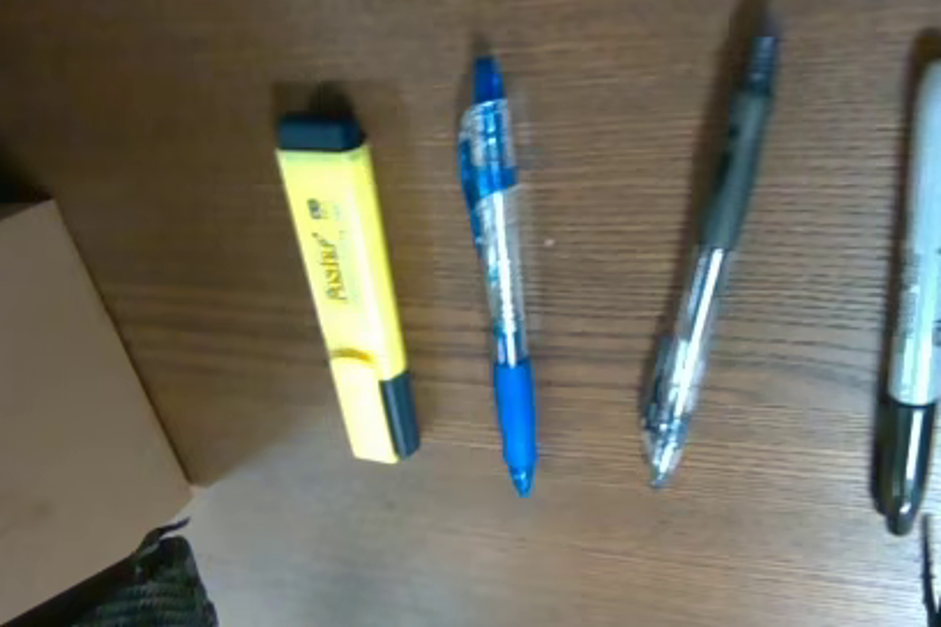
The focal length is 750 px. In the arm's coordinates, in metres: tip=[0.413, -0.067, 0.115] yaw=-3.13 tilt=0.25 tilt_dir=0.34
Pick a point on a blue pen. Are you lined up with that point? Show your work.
Blue pen: pixel (485, 146)
Where the gripper would land: (687, 214)
Error right in the image ≈ -0.053 m
Error up in the image ≈ 0.017 m
Image right, in the arm's axes = (cos(yaw), sin(yaw)) = (cos(-3.13), sin(-3.13)) = (-1.000, -0.012)
Image up, in the arm's axes = (-sin(yaw), cos(yaw)) = (0.012, -1.000)
Move = error right × image right + error up × image up = -0.053 × (-1.000, -0.012) + 0.017 × (0.012, -1.000) = (0.053, -0.016) m
Goal = tip + move = (0.413, -0.067) + (0.053, -0.016) = (0.466, -0.083) m
Length of the move = √(0.053² + (-0.016)²) = 0.055 m
Lined up (within 0.02 m)? 0.055 ≥ 0.02, so no
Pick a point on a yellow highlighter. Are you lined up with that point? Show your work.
Yellow highlighter: pixel (321, 139)
Where the gripper would land: (687, 214)
Error right in the image ≈ -0.099 m
Error up in the image ≈ 0.015 m
Image right, in the arm's axes = (cos(yaw), sin(yaw)) = (cos(-3.13), sin(-3.13)) = (-1.000, -0.012)
Image up, in the arm's axes = (-sin(yaw), cos(yaw)) = (0.012, -1.000)
Move = error right × image right + error up × image up = -0.099 × (-1.000, -0.012) + 0.015 × (0.012, -1.000) = (0.099, -0.014) m
Goal = tip + move = (0.413, -0.067) + (0.099, -0.014) = (0.512, -0.081) m
Length of the move = √(0.099² + (-0.014)²) = 0.100 m
Lined up (within 0.02 m)? 0.100 ≥ 0.02, so no
